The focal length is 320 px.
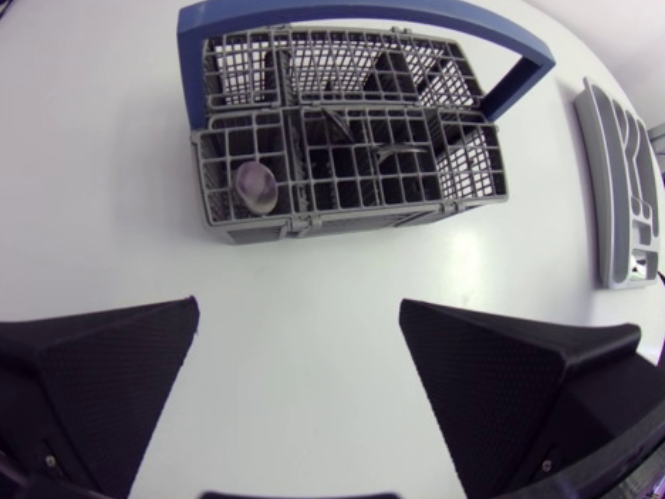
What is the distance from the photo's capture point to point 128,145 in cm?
27.3

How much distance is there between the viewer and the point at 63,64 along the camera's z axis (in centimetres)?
25.7

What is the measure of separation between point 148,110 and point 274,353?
11.21 inches

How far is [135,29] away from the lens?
281mm

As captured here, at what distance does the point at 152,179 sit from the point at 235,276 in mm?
128

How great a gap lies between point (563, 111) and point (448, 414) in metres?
0.570

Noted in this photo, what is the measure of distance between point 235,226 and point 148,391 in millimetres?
119

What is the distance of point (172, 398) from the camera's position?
26.3 centimetres

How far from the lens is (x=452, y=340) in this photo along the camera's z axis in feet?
0.260

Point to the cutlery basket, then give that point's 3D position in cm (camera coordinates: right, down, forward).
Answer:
(341, 151), at (0.6, -6.1, 19.6)

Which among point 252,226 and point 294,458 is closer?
point 252,226

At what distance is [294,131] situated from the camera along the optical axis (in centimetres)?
19.0

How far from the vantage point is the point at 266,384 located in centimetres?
28.4

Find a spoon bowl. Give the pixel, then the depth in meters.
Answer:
(256,182), 0.158 meters

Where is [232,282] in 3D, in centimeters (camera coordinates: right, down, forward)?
(-9.2, 3.1, 28.6)

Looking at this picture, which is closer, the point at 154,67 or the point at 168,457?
the point at 168,457

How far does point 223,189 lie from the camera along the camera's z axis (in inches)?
6.96

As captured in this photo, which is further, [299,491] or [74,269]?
[299,491]

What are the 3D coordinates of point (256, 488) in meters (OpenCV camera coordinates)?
(-0.073, 0.259, 0.270)
